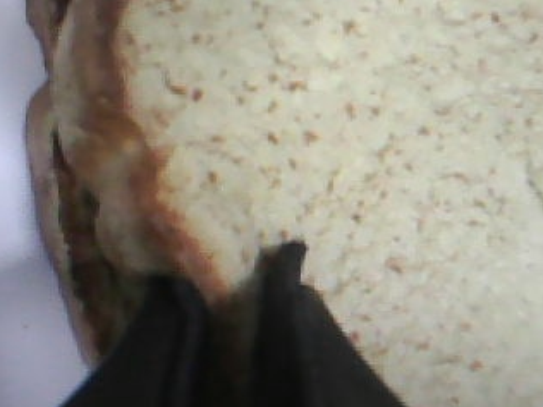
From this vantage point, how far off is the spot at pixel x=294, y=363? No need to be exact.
Looking through the camera, the spot at pixel x=294, y=363 is about 10 centimetres away.
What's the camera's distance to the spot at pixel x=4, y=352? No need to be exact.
The distance from the camera to the spot at pixel x=4, y=352 is 15 centimetres.
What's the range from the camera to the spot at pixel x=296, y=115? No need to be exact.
From the viewpoint of this photo, the spot at pixel x=296, y=115 is 13 centimetres away.
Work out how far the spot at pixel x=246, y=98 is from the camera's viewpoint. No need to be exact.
The camera sees the spot at pixel x=246, y=98 at a depth of 12 centimetres.
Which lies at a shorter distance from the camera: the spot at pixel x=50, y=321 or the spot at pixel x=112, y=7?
Between the spot at pixel x=50, y=321 and the spot at pixel x=112, y=7, the one more in the foreground is the spot at pixel x=112, y=7.
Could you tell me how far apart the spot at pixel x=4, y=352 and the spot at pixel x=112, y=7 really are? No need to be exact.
distance from the spot at pixel x=4, y=352 to the spot at pixel x=112, y=7 is roughly 6 centimetres
